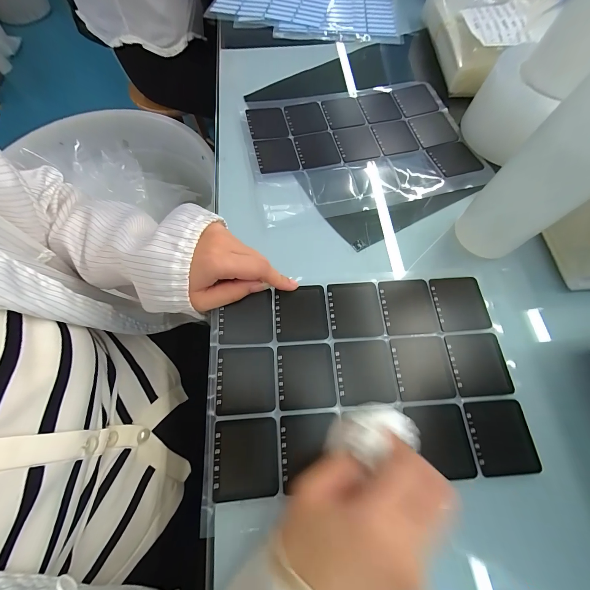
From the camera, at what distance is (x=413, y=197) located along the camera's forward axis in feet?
1.015

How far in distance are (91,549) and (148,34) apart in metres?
0.953

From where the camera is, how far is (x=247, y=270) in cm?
22.8

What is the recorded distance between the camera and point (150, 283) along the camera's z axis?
215 mm

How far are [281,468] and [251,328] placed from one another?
0.117 meters

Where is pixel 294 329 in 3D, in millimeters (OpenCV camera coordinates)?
(0, 33, 253)

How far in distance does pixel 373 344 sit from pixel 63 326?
0.905ft

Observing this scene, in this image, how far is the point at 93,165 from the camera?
63.0cm

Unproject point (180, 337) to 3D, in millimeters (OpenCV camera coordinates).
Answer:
(-218, 81, 507)

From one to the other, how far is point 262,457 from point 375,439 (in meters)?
0.091

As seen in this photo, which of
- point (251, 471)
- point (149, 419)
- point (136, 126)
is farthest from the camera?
point (136, 126)

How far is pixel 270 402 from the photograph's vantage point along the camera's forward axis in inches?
9.04

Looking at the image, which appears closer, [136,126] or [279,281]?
[279,281]

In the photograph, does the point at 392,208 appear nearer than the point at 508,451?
No

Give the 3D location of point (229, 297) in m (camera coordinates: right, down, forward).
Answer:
(-0.059, 0.002, 0.241)

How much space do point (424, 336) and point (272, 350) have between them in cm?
14.4

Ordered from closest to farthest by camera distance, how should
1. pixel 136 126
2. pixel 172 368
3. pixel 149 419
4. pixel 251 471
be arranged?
pixel 251 471, pixel 149 419, pixel 172 368, pixel 136 126

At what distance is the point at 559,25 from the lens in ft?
0.871

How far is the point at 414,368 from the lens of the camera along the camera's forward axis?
0.242 meters

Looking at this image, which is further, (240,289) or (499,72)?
(499,72)

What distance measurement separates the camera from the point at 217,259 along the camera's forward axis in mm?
217

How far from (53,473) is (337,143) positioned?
42.4 cm

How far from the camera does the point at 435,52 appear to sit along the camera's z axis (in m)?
0.440
